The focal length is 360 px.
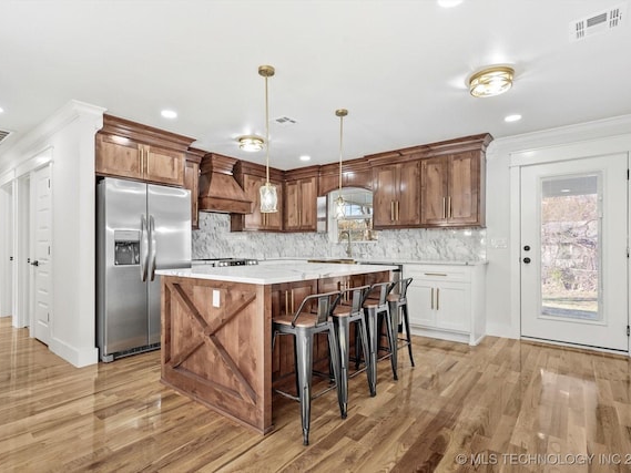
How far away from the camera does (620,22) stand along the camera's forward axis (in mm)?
2249

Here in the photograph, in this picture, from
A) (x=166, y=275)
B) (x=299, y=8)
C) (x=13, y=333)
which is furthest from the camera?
(x=13, y=333)

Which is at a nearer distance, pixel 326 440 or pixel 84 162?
pixel 326 440

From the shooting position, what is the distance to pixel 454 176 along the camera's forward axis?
4.70 metres

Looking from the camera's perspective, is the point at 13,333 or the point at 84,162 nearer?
the point at 84,162

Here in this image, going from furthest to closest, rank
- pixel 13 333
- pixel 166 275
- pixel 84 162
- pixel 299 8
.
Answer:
pixel 13 333 > pixel 84 162 > pixel 166 275 > pixel 299 8

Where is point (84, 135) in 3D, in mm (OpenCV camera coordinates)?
(-2274, -994, 3439)

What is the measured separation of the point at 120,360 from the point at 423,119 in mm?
4068

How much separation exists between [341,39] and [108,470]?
113 inches

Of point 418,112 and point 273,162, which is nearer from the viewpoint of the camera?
point 418,112

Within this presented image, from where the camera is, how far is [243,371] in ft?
7.83

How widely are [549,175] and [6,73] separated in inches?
217

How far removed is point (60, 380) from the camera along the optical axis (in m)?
3.04

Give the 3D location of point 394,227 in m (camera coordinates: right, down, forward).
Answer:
(1.13, -0.13, 5.21)

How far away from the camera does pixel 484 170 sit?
4.69m

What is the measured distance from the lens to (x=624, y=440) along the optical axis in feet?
7.27

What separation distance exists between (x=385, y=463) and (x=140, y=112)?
369cm

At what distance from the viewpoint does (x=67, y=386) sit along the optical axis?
292cm

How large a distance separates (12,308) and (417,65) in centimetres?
629

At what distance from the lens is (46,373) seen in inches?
126

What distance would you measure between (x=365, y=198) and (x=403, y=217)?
3.07ft

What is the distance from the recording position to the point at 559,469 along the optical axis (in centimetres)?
193

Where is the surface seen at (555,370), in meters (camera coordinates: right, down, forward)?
(2.23, 1.25, 3.42)
